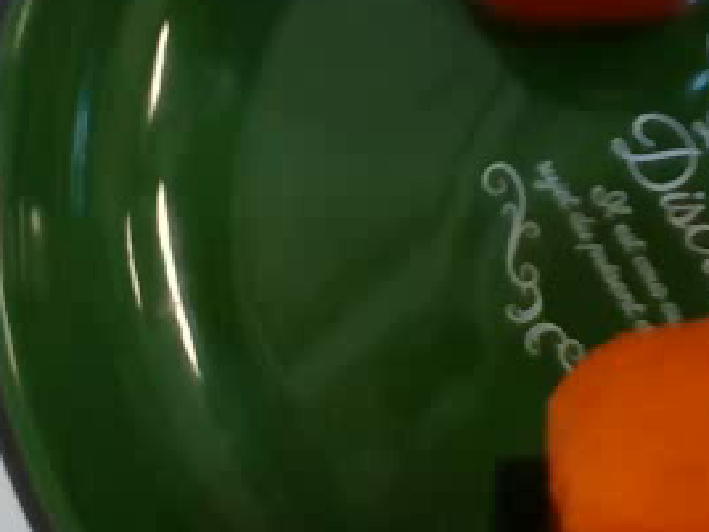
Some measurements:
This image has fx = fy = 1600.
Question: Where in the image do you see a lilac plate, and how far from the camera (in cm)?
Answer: I don't see a lilac plate.

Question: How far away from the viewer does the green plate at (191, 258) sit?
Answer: 27.1cm.

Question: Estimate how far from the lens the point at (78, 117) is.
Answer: 26.4cm.

